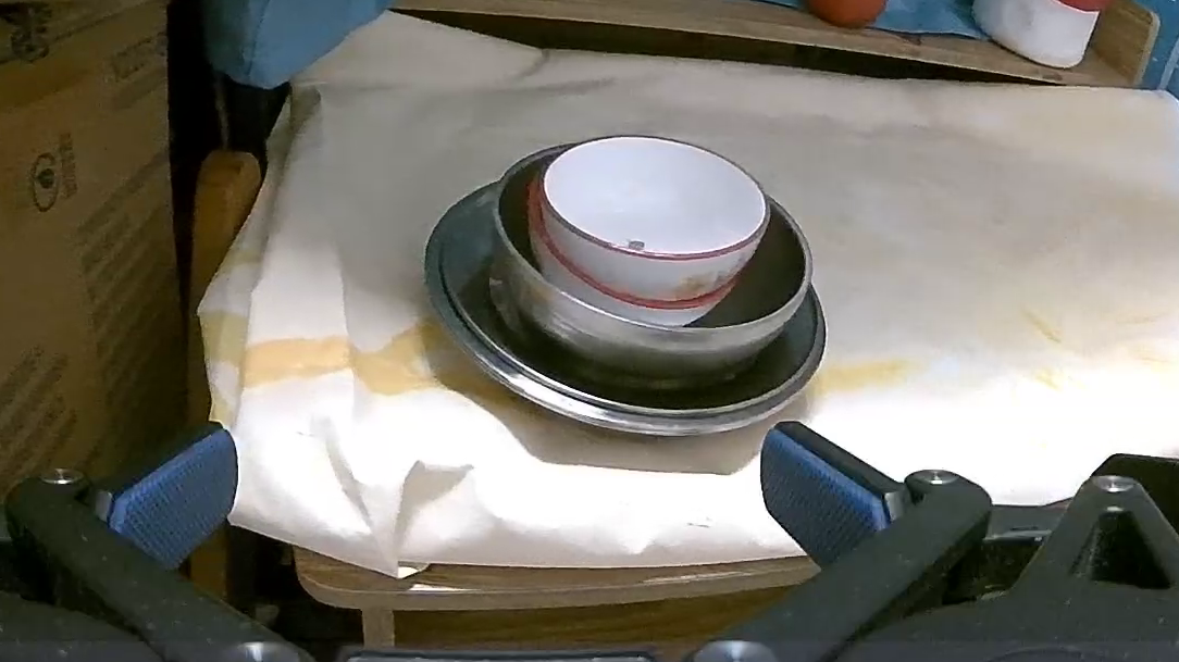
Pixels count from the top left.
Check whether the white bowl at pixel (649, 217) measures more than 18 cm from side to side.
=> no
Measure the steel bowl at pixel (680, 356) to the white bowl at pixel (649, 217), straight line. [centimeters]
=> 5.3 cm
